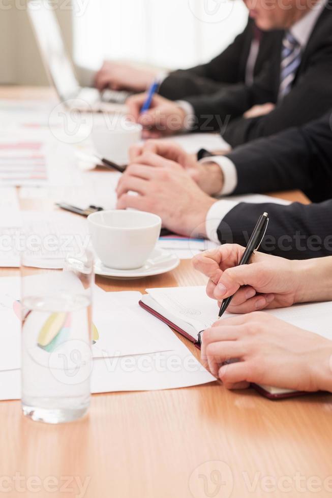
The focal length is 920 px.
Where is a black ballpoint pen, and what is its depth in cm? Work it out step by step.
Position in the image: (249, 251)
Edge pixels: (219, 317), (267, 213)
Size in pixels = √((267 − 219)² + (317 − 213)²) = 115 px
Actual size ≈ 13.2 cm
Depth = focal length × actual size / size in pixels = 920 × 13.2 / 115 = 105.6 cm
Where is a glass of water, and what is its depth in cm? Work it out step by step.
Position in the image: (56, 338)
Edge pixels: (54, 423), (68, 258)
Size in pixels = √((68 − 54)² + (423 − 258)²) = 166 px
Actual size ≈ 15.2 cm
Depth = focal length × actual size / size in pixels = 920 × 15.2 / 166 = 84.2 cm
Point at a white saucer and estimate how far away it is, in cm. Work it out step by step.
Position in the image: (146, 270)
Edge pixels: (95, 273), (179, 260)
Size in pixels = √((179 − 95)² + (273 − 260)²) = 85 px
Actual size ≈ 10.9 cm
Depth = focal length × actual size / size in pixels = 920 × 10.9 / 85 = 118.0 cm
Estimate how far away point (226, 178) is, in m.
1.60
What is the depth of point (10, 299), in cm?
107.2
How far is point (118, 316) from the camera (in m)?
1.05
